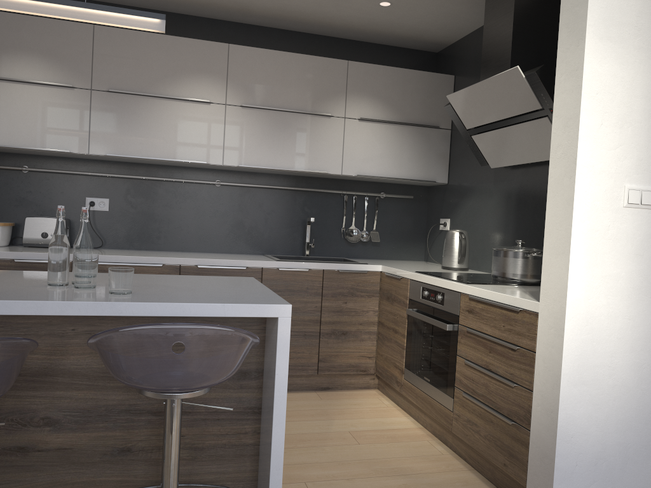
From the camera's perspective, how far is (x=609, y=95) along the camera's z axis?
2033mm

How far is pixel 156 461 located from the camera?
186cm

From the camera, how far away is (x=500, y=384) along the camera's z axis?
240cm

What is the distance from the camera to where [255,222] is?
4118 millimetres

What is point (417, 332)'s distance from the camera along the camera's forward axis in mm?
3197

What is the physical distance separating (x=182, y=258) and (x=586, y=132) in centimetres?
232

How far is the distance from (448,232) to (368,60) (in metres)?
1.52

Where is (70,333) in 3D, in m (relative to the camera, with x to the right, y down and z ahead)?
(-0.80, 0.28, 1.77)

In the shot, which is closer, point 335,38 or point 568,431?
point 568,431

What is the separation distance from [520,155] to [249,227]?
1.94 meters

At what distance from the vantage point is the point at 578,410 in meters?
2.07

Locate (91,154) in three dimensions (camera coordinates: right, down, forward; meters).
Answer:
(-1.45, -0.56, 3.51)

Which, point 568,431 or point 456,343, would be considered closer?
point 568,431

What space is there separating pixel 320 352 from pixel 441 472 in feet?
4.19

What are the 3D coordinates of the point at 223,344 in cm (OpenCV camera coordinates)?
(-27, 27, 149)

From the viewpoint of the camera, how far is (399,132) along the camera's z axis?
4.05m

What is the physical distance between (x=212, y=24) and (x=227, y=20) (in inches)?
4.6

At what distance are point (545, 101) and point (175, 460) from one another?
226cm

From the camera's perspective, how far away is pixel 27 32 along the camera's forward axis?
3.36m

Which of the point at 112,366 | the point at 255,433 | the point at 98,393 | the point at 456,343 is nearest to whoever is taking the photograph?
the point at 112,366

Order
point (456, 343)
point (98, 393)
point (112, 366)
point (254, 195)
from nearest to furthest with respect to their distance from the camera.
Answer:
point (112, 366)
point (98, 393)
point (456, 343)
point (254, 195)

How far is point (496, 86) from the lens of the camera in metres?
2.94

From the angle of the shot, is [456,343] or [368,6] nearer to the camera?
[456,343]
